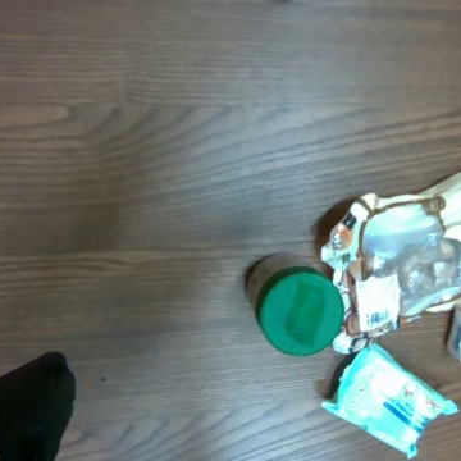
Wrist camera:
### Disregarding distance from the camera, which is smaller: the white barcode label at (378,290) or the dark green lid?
the white barcode label

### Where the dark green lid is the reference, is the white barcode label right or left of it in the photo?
right

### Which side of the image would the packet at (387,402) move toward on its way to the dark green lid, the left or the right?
left

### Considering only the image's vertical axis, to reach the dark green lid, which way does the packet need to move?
up

